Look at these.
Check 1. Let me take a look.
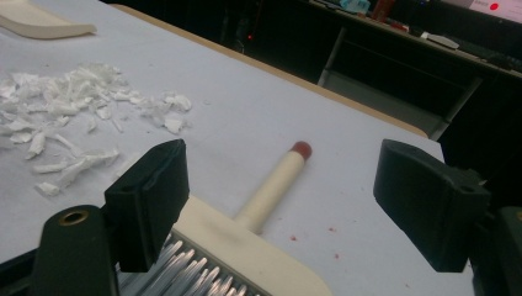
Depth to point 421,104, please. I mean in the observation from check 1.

About 1592 millimetres.

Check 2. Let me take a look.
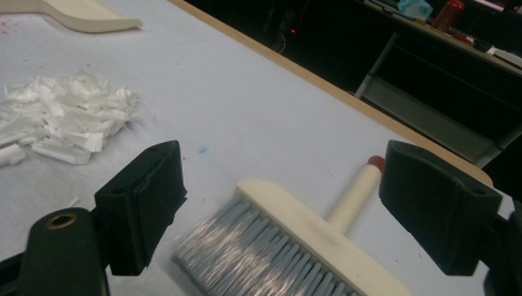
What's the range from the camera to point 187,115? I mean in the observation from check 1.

I'd estimate 322 millimetres.

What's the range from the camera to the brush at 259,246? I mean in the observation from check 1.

Estimated at 189 millimetres.

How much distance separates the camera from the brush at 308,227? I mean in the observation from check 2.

202 millimetres from the camera.

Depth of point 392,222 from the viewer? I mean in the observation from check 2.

268 millimetres, roughly.

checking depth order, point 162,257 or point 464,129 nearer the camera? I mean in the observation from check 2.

Point 162,257 is nearer the lens.

